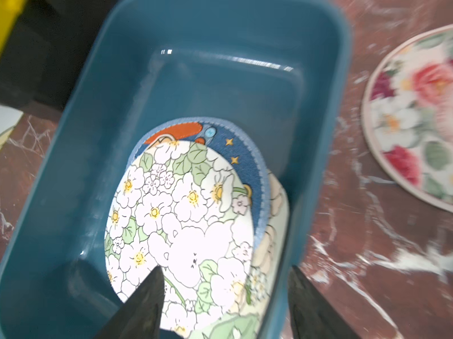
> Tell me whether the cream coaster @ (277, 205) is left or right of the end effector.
Relative to my fingers, the cream coaster @ (277, 205) is on my right.
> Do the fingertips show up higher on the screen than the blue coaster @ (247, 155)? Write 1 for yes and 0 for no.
0.
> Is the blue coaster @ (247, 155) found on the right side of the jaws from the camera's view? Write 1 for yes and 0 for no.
1
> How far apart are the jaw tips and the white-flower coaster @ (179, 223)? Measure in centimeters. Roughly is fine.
The separation between the fingertips and the white-flower coaster @ (179, 223) measures 11cm.
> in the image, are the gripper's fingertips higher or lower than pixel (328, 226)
In the image, the gripper's fingertips appear lower than pixel (328, 226).
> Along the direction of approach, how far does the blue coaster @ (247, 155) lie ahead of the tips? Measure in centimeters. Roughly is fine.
In the gripper's forward direction, the gap from the tips to the blue coaster @ (247, 155) measures 12cm.
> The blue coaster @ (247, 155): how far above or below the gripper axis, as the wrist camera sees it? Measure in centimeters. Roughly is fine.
In the gripper's frame, the blue coaster @ (247, 155)'s up/down displacement from the approach line is 1cm up.
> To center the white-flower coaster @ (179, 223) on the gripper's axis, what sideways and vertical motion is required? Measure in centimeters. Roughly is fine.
In gripper coordinates, pointing the fingers straight at the white-flower coaster @ (179, 223) calls for a shift of 5cm left and 5cm down.
